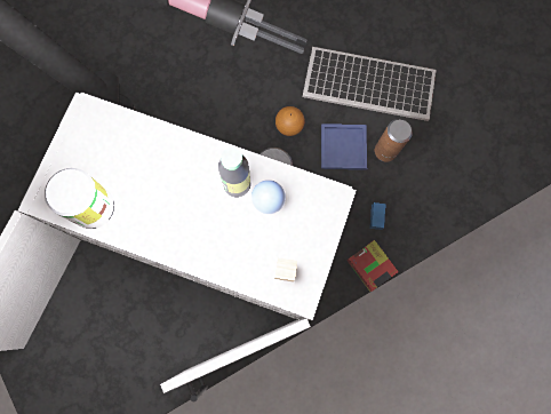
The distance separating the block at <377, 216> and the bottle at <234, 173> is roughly 18.7in.
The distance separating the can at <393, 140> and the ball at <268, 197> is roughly 14.7in.
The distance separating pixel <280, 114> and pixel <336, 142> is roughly 5.8in.
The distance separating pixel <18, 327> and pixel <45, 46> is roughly 21.4in.
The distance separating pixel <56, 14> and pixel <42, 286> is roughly 26.5in.
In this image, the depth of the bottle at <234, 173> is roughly 29.2in.
